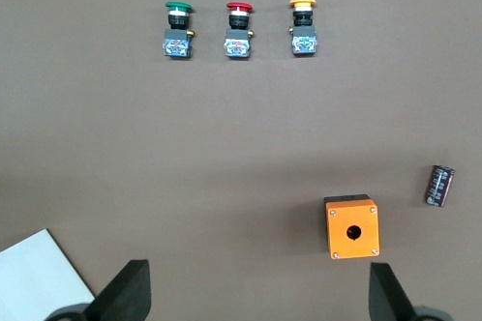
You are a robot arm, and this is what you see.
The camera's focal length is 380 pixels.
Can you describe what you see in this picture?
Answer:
Three push buttons with green, red and yellow tops lie on a grey-brown surface, along with an orange box with a round hole, a small black cylinder, part of a white flat-looking object and the dark fingers of your gripper.
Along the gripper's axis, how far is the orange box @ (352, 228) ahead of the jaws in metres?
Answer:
About 0.388 m.
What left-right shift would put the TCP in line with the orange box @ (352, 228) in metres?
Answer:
Right by 0.112 m.
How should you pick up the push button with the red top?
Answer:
Grip it gently by the sides of its body, so that you don't press down on the red cap.
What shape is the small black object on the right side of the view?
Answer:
A short cylinder.
